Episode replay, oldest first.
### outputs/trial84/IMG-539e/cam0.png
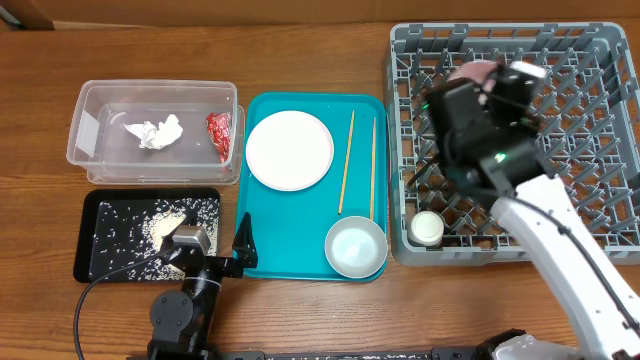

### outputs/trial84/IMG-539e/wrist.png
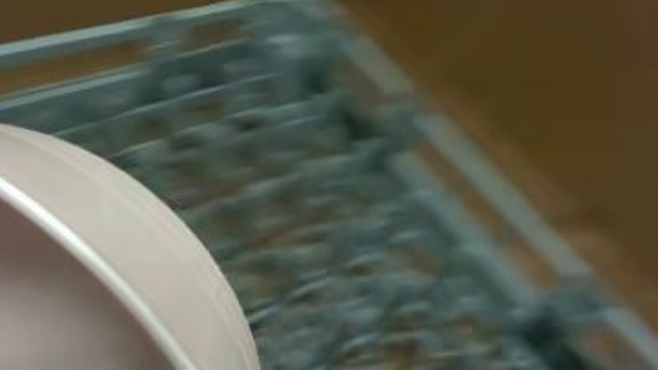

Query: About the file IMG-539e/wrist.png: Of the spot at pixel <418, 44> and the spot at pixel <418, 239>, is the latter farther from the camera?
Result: no
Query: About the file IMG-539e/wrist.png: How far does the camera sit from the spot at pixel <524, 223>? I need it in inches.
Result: 16.7 inches
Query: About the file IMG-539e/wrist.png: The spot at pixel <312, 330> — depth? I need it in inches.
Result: 15.9 inches
